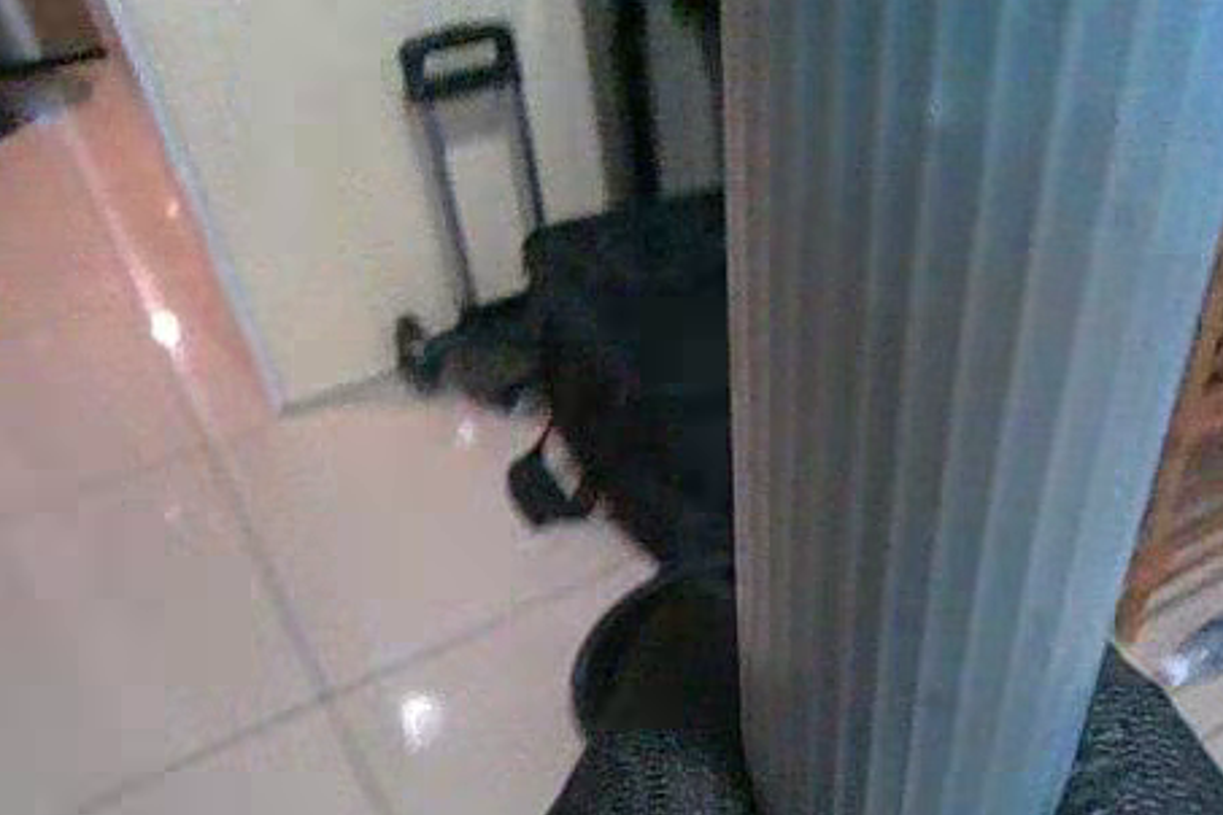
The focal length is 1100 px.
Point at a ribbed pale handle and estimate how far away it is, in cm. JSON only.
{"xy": [921, 549], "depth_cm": 5.6}
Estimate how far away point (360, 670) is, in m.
1.09
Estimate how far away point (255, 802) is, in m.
0.98
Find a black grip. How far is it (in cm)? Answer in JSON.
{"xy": [425, 85], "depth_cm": 129.9}
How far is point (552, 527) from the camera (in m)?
1.24
